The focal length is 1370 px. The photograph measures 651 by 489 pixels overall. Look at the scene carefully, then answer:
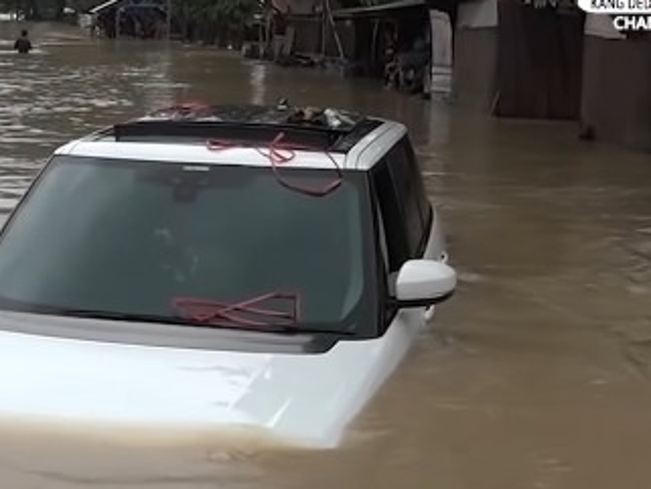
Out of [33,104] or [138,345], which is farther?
[33,104]

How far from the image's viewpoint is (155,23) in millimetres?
70061

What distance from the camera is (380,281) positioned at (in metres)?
5.14

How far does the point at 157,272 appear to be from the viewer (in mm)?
5165

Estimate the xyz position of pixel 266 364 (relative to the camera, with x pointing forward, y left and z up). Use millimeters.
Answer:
(4640, 199, -405)

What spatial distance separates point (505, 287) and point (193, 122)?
151 inches

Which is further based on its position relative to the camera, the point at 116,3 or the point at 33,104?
the point at 116,3

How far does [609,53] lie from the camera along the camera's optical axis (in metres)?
18.4

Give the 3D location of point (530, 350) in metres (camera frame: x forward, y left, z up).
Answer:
(7.36, -1.07, -0.56)

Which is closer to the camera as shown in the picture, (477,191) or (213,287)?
(213,287)

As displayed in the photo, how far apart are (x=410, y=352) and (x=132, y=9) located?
66.6m

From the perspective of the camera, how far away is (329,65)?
124 feet

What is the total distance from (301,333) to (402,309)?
0.50 m

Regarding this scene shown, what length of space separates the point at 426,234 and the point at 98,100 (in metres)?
19.5

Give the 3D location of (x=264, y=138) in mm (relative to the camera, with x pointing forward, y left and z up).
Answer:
(5646, 251, 434)

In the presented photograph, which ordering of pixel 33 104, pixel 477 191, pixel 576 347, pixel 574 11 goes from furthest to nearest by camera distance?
pixel 33 104 > pixel 574 11 > pixel 477 191 > pixel 576 347

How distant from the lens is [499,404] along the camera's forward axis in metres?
6.23

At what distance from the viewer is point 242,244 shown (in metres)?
5.20

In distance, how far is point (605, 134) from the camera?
60.6 ft

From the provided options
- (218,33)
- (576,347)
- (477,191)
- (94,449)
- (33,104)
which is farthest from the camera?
(218,33)

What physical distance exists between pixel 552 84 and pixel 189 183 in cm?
1695

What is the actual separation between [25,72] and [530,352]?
96.9 ft

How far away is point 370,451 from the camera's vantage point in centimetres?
497
